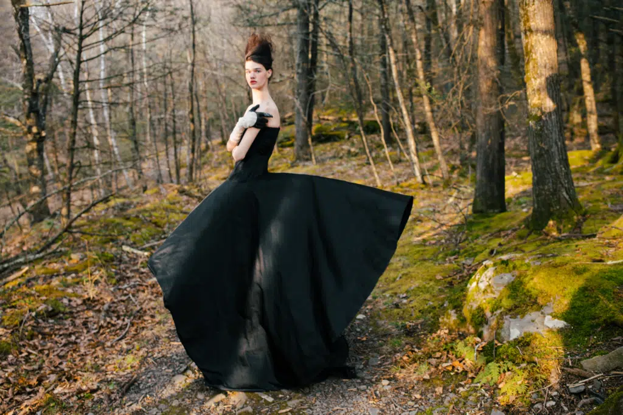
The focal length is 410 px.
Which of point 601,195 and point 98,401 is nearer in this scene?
point 98,401

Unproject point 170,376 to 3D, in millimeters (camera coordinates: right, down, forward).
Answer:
(-1473, 1769, 4262)

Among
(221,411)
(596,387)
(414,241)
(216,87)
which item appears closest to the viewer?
(596,387)

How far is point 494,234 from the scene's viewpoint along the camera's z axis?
6023mm

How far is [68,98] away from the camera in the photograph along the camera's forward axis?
17219 mm

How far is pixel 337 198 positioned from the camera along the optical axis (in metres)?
3.84

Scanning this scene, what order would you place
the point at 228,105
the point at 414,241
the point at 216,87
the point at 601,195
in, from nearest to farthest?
1. the point at 601,195
2. the point at 414,241
3. the point at 216,87
4. the point at 228,105

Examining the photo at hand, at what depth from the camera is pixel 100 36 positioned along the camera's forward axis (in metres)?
19.5

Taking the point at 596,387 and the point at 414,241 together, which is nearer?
the point at 596,387

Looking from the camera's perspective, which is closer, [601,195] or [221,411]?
[221,411]

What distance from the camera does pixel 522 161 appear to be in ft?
45.1

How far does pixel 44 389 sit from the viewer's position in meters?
3.99

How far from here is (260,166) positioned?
3.86 meters

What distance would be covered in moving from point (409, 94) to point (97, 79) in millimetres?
9935

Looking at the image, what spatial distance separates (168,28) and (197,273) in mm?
7208

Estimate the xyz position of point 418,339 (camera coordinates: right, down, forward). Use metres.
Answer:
(1.12, 1.38, 4.25)

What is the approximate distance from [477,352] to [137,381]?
3388mm

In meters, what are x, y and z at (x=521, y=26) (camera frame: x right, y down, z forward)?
(2.73, -2.37, 5.32)

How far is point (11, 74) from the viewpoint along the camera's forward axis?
14273 mm

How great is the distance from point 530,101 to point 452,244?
2.46 meters

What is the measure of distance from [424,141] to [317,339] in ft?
54.9

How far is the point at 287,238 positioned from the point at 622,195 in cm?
558

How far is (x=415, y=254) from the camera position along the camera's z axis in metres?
6.63
